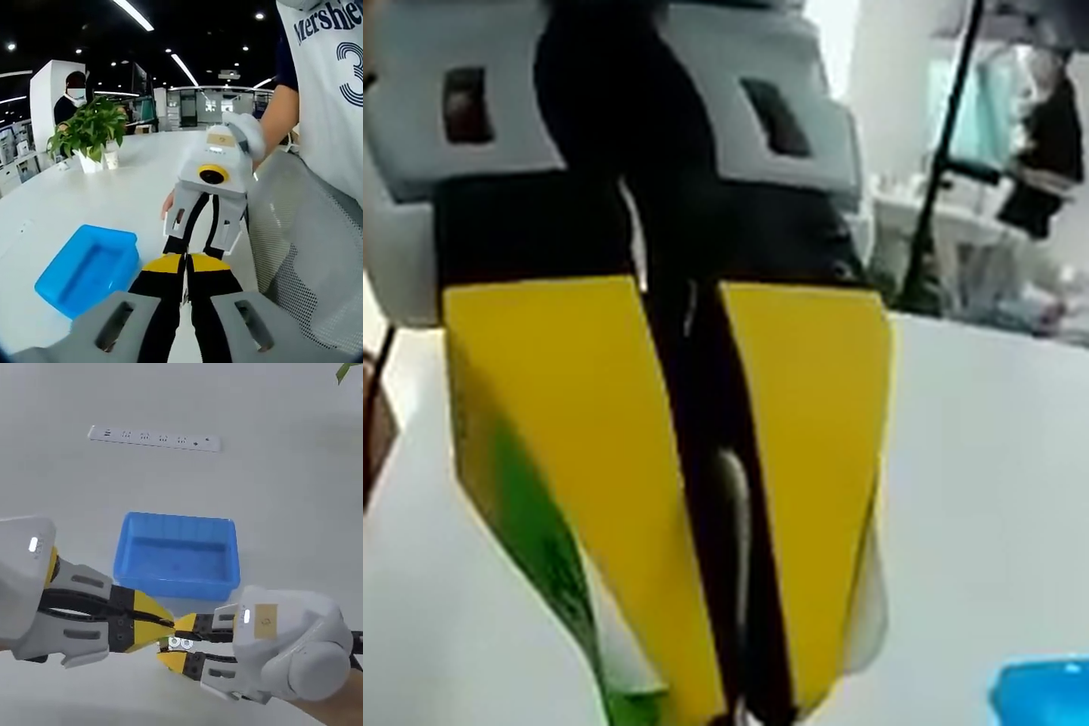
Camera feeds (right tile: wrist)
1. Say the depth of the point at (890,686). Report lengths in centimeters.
24.5 centimeters
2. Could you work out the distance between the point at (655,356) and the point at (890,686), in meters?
0.207 meters
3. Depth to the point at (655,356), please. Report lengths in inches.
3.1 inches
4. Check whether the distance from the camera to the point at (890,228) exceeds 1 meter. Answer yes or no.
Yes
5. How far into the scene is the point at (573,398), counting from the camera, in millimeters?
73 millimeters
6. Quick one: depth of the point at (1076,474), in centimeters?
46.2 centimeters
